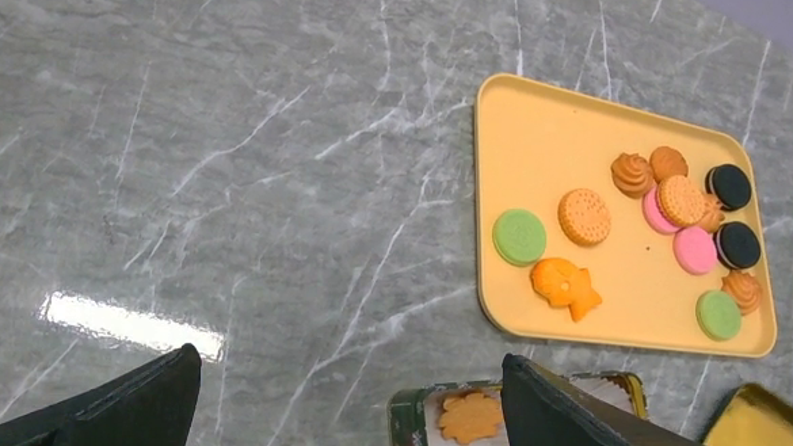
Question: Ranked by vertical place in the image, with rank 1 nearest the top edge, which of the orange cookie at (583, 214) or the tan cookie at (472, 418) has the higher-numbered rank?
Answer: the tan cookie

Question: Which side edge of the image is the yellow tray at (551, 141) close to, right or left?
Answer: right

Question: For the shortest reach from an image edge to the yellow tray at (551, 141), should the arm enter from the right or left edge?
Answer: right

